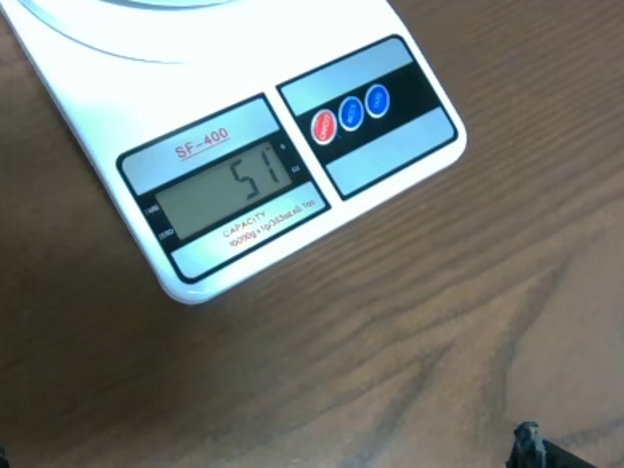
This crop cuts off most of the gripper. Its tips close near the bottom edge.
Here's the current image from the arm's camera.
Where do I need to move, side to side and up and down, to be pointing at the scale seen at x=260, y=114?
=> Shift 0.0 in to the right and 1.6 in up.
Gripper-to-display seen at x=249, y=177 alignment offset, please.
=> Shift it 0.1 in to the left and 0.8 in up.
Ignoring left-right and up-down, how far ahead of the fingers along the tool axis is the scale seen at x=260, y=114?
=> 5.8 in in the pointing direction.
